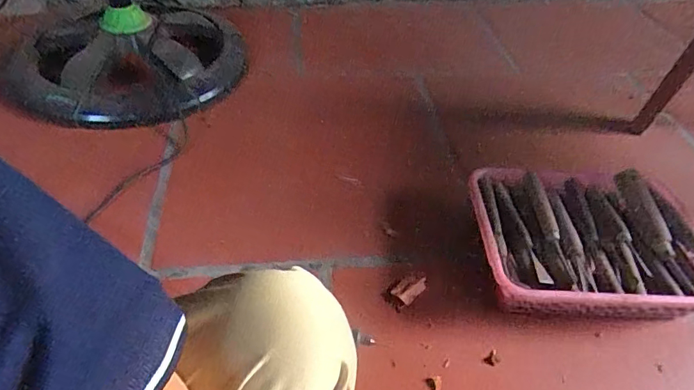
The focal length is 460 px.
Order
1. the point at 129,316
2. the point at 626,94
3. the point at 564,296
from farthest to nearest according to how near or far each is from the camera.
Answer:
the point at 626,94 → the point at 564,296 → the point at 129,316

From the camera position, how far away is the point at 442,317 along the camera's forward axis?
63.1cm

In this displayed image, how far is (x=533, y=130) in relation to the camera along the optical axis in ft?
3.57

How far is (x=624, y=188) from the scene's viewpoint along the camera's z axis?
72.9cm

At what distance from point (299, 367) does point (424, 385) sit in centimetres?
38.1

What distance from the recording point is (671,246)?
65.6cm

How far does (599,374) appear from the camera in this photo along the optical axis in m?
0.59

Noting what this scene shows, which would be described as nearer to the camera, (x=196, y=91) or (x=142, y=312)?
(x=142, y=312)

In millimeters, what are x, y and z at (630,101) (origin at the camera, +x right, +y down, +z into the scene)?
(718, -236, 1180)

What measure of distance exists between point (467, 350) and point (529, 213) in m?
0.23

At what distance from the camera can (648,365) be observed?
0.60 meters

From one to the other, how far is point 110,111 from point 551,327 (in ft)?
2.74

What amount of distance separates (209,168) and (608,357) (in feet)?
2.58

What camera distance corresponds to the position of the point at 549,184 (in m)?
0.77

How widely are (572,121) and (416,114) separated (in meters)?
0.39

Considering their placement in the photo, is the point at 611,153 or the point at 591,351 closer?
the point at 591,351

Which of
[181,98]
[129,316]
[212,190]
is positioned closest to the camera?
[129,316]

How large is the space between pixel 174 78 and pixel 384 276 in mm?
594

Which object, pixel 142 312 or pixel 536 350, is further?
pixel 536 350

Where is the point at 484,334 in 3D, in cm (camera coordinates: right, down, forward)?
(18.1, 18.5, 61.3)

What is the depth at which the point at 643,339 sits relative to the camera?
0.62m

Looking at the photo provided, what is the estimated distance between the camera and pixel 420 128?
916mm

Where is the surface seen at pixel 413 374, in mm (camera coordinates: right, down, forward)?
(82, 222, 572)
